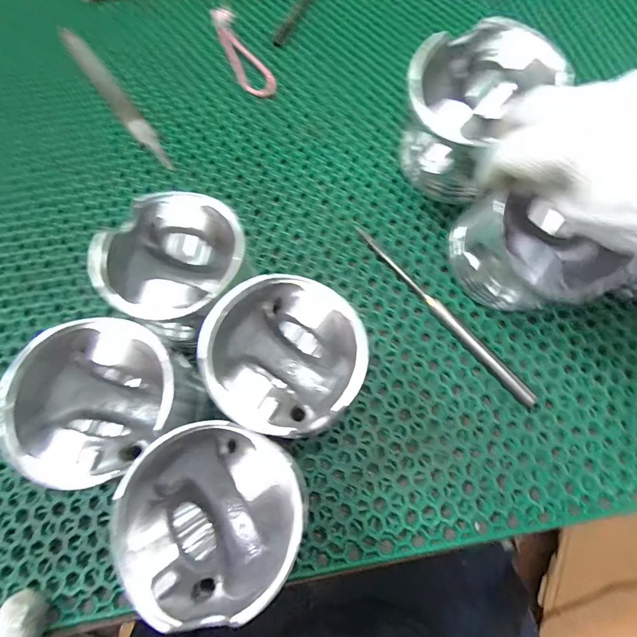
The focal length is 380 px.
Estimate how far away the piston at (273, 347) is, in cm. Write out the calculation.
Endpoints: (196, 356), (369, 356)
Real size ≈ 11.0 cm
Size in pixels = 369 - 196 = 173 px
Depth = focal length × real size / size in pixels = 380 × 11.0 / 173 = 24.2 cm
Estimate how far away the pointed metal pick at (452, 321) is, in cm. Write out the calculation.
Endpoints: (354, 226), (534, 405)
Real size ≈ 19.2 cm
Size in pixels = √((534 - 354)² + (405 - 226)²) = 254 px
Depth = focal length × real size / size in pixels = 380 × 19.2 / 254 = 28.7 cm
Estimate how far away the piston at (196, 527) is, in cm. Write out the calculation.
Endpoints: (207, 420), (207, 628)
Real size ≈ 11.7 cm
Size in pixels = 628 - 420 = 208 px
Depth = focal length × real size / size in pixels = 380 × 11.7 / 208 = 21.4 cm
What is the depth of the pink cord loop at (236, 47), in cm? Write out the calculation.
Endpoints: (210, 9), (268, 98)
Real size ≈ 11.0 cm
Size in pixels = √((268 - 210)² + (98 - 9)²) = 106 px
Depth = focal length × real size / size in pixels = 380 × 11.0 / 106 = 39.4 cm
